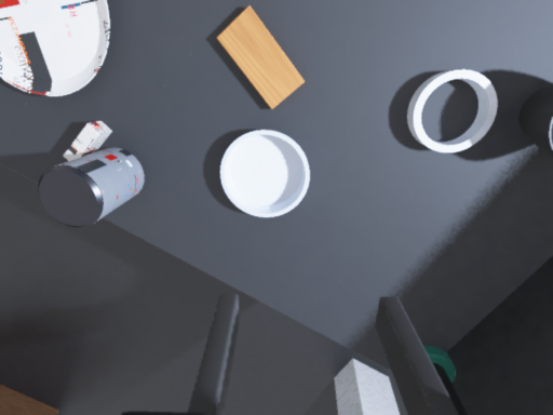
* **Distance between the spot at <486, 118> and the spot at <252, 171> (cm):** 29 centimeters
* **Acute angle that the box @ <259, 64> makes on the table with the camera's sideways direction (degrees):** 51 deg
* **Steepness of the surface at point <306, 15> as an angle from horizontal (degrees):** 0 deg
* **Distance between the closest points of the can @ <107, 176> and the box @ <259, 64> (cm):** 19 centimeters
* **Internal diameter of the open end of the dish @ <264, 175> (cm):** 11 centimeters
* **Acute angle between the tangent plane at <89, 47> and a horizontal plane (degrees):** 0 deg
